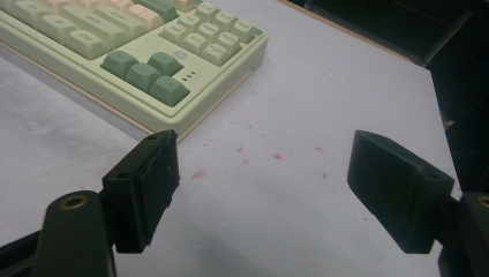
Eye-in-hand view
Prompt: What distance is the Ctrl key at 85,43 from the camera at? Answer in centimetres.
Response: 15.8 centimetres

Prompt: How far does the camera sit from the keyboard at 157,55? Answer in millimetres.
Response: 169 millimetres

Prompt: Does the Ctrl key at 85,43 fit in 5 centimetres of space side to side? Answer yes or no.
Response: yes

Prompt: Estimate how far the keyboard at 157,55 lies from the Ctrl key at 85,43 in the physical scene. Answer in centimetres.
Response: 4.4 centimetres

